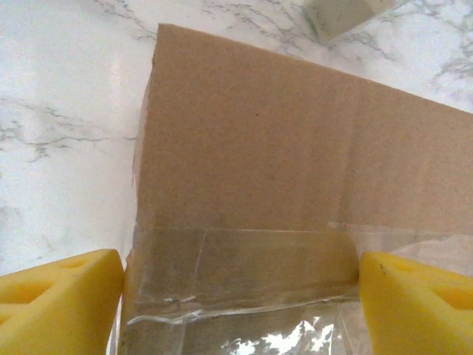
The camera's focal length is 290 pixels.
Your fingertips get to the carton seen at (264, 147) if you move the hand 0.6cm to the right, 4.3cm up and 0.1cm back.
